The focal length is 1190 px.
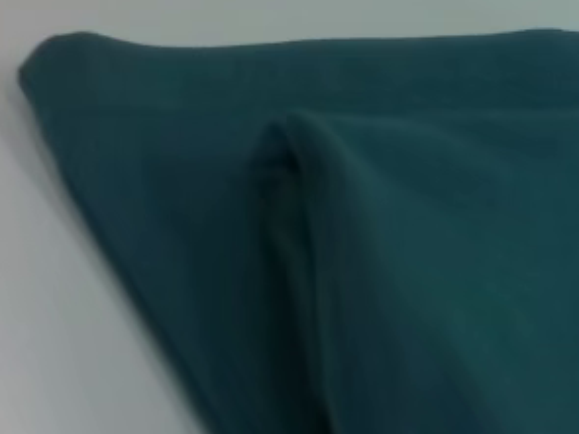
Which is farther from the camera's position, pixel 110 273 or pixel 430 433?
pixel 110 273

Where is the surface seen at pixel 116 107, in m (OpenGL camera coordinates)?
(-0.042, 0.027, -0.300)

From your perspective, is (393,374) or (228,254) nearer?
(393,374)

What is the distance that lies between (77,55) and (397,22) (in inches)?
4.41

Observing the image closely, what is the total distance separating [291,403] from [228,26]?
14.0cm

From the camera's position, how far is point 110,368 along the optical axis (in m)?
0.246

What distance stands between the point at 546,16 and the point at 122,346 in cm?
22.6

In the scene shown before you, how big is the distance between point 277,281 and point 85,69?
3.15 inches

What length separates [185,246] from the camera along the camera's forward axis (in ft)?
0.887

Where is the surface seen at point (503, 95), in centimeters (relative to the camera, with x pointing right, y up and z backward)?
(6.4, 3.7, -35.9)

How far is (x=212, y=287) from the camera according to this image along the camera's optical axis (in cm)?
26.2

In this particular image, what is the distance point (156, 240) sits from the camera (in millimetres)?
269

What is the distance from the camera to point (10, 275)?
0.843ft

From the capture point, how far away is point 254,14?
357 mm

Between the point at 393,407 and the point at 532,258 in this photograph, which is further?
the point at 532,258

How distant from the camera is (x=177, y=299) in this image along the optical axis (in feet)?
0.846

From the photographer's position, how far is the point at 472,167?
303mm
